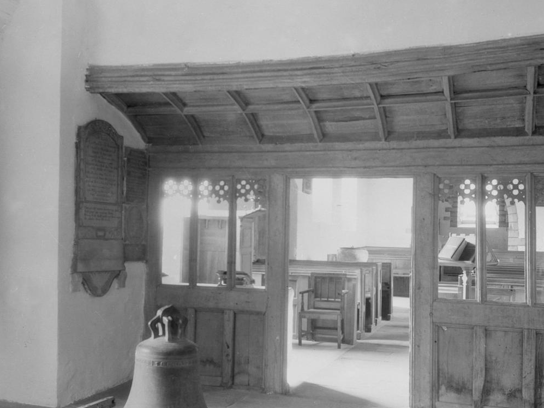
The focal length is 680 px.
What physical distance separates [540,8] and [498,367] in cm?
272

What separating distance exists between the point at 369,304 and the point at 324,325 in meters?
1.59

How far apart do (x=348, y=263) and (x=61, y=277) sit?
5879 mm

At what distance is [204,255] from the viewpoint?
6702 millimetres

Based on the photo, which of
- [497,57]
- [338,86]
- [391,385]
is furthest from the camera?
[391,385]

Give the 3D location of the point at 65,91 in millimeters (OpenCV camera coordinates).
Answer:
(-1622, -873, 5392)

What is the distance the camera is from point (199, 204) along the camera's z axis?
6.96 metres

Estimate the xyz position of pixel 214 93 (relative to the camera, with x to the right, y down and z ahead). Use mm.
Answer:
(-483, -921, 5791)

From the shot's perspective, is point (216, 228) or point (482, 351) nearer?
point (482, 351)

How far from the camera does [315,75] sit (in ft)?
16.9

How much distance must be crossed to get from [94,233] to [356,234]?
47.0 feet

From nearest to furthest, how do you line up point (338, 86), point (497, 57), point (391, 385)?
point (497, 57), point (338, 86), point (391, 385)

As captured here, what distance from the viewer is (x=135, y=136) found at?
6.41m

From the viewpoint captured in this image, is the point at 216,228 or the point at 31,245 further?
the point at 216,228

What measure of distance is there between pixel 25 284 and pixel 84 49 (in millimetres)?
1971

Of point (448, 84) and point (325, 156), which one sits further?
point (325, 156)

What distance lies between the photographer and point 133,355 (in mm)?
6422

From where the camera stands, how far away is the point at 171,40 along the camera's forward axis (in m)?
5.49

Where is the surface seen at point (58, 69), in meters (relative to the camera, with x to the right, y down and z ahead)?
(-1.66, -1.04, 5.36)

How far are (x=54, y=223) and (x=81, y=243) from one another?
318 millimetres

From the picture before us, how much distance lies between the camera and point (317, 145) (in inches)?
237

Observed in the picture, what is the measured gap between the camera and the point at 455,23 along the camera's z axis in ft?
15.6

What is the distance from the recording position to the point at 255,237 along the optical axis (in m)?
10.1
